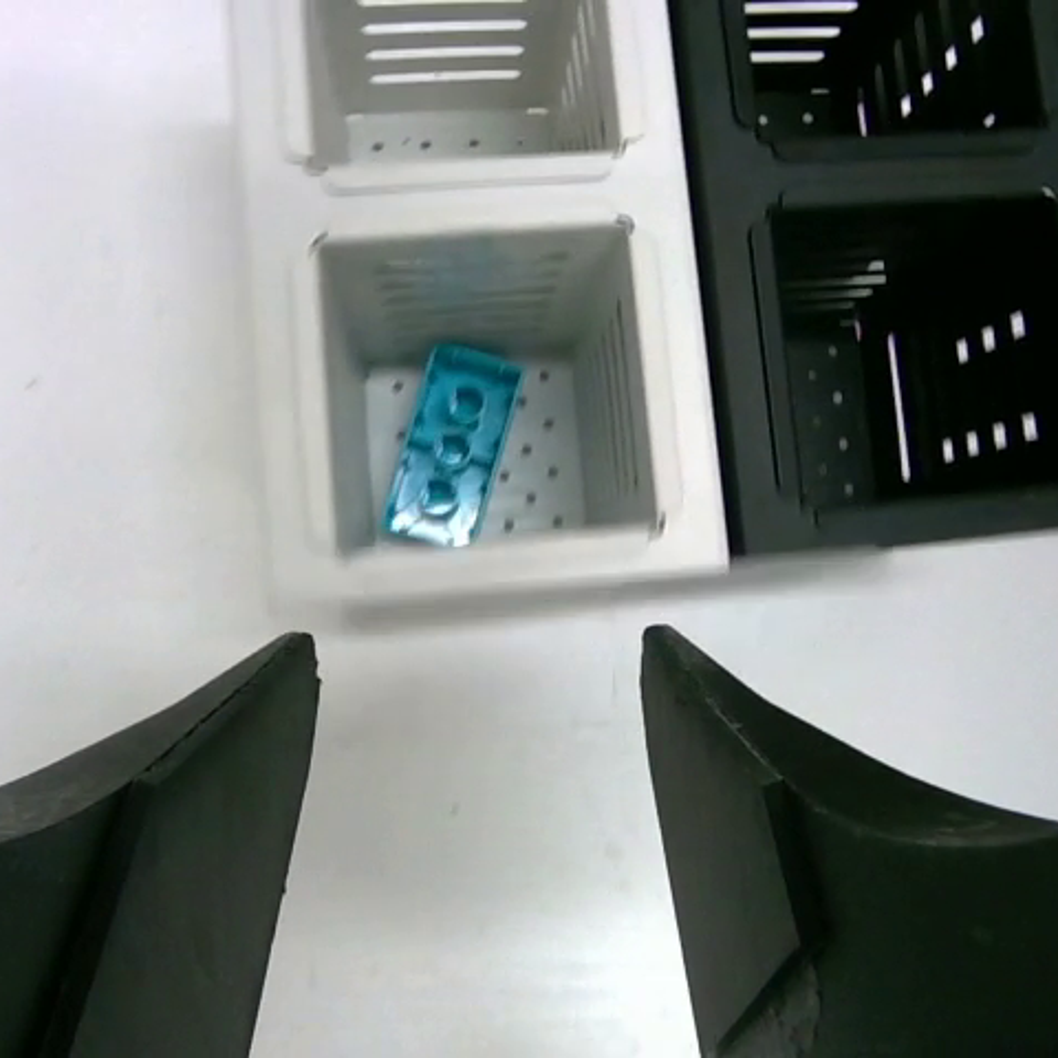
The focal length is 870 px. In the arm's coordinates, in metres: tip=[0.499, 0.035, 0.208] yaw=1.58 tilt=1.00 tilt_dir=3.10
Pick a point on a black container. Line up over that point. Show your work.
Black container: pixel (913, 287)
Going straight down, the gripper lands at: (461, 648)
Offset right in the image: about 0.144 m
Offset up in the image: about 0.114 m
Image right, in the arm's axes = (cos(yaw), sin(yaw)) = (cos(1.58), sin(1.58)) = (-0.009, 1.000)
Image up, in the arm's axes = (-sin(yaw), cos(yaw)) = (-1.000, -0.009)
Move = offset right * image right + offset up * image up = 0.144 * (-0.009, 1.000) + 0.114 * (-1.000, -0.009) = (-0.115, 0.143) m
Goal = tip + move = (0.499, 0.035) + (-0.115, 0.143) = (0.384, 0.178) m
Distance to move = sqrt((-0.115)^2 + 0.143^2) = 0.184 m
Already lined up (within 0.02 m)? 0.184 >= 0.02, so no
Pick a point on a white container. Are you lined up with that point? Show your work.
White container: pixel (408, 93)
Going straight down, the gripper lands at: (461, 648)
Offset right in the image: about -0.019 m
Offset up in the image: about 0.191 m
Image right, in the arm's axes = (cos(yaw), sin(yaw)) = (cos(1.58), sin(1.58)) = (-0.009, 1.000)
Image up, in the arm's axes = (-sin(yaw), cos(yaw)) = (-1.000, -0.009)
Move = offset right * image right + offset up * image up = -0.019 * (-0.009, 1.000) + 0.191 * (-1.000, -0.009) = (-0.191, -0.021) m
Goal = tip + move = (0.499, 0.035) + (-0.191, -0.021) = (0.308, 0.014) m
Distance to move = sqrt((-0.191)^2 + (-0.021)^2) = 0.192 m
Lined up (within 0.02 m)? 0.192 >= 0.02, so no
